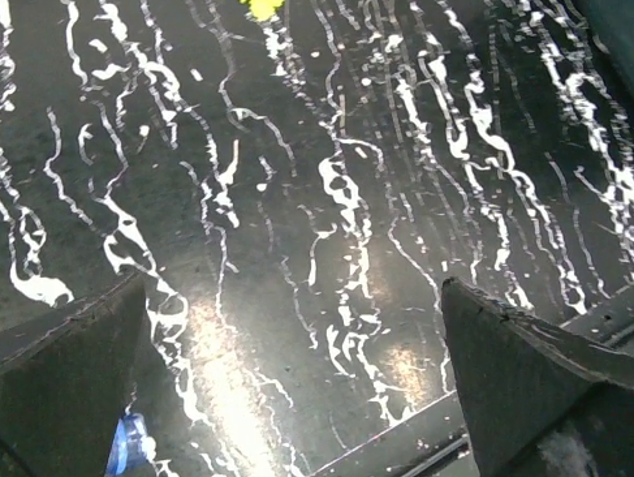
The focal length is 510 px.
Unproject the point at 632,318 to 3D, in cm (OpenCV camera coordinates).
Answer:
(30.2, 7.7, 49.8)

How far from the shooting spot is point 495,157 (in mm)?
464

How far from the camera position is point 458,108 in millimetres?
459

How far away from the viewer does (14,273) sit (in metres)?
0.29

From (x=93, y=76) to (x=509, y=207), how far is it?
357 mm

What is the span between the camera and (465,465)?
389 millimetres

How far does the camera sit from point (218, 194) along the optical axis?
353 millimetres

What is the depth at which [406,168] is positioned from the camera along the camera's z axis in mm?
422

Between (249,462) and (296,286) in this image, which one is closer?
(249,462)

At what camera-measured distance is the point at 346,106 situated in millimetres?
411

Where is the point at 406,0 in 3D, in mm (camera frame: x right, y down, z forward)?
(82, -219, 460)

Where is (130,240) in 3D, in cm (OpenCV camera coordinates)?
(-12.1, 0.1, 32.4)

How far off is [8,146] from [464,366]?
0.990ft

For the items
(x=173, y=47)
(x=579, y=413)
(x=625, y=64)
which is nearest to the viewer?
(x=579, y=413)

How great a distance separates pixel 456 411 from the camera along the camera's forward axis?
400mm

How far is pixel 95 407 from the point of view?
0.371ft

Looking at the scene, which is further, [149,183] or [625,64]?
[625,64]

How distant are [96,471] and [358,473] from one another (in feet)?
0.92

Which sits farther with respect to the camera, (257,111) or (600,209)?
(600,209)

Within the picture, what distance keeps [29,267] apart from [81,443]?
22.9cm

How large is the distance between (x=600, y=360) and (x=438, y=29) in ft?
1.45

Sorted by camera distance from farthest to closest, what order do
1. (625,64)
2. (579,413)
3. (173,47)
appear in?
(625,64) > (173,47) > (579,413)
